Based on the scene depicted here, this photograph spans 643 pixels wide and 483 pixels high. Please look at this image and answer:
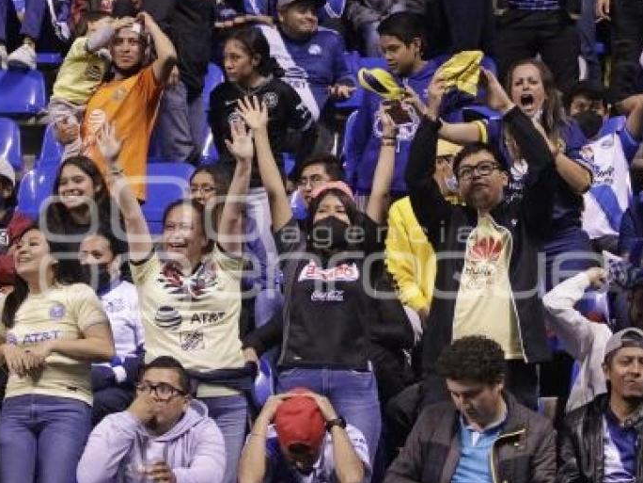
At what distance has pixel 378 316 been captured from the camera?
920cm

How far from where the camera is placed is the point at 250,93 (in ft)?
35.4

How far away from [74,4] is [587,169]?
4078 millimetres

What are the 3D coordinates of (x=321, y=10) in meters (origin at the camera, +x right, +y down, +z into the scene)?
(0.00, -1.32, 12.42)

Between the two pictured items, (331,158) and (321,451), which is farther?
(331,158)

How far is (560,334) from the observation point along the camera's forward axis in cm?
919

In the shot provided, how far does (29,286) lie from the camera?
29.8 feet

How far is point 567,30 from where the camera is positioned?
39.7ft

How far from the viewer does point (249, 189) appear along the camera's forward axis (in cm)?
1019

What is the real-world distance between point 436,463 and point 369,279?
1204 millimetres

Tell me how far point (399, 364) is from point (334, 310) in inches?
20.6

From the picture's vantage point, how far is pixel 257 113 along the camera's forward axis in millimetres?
9663

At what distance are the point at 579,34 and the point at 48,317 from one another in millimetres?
4675

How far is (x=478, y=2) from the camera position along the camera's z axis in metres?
11.8

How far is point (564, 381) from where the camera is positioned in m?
9.99

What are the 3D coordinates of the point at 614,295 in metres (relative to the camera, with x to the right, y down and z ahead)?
(1.33, 0.24, 9.89)

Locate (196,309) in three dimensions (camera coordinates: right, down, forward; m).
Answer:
(-0.52, 0.28, 8.95)

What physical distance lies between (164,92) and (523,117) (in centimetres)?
291

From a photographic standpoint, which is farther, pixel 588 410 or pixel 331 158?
pixel 331 158

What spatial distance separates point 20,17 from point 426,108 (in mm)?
4129
